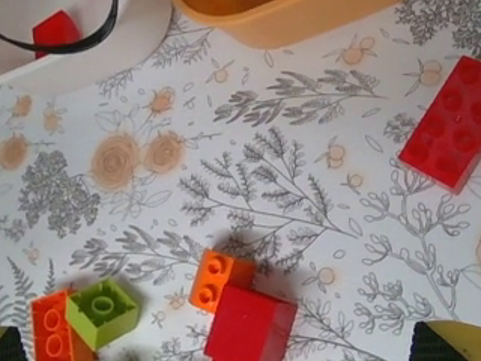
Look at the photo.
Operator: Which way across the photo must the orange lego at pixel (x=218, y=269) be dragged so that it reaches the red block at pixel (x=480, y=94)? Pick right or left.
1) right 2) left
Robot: 1
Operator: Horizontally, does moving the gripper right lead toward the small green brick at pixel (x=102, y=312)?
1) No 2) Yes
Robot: 1
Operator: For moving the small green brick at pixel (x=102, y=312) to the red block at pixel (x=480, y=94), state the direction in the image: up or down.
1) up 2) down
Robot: 1
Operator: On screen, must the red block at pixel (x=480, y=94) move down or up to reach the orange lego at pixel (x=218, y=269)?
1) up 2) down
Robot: 2
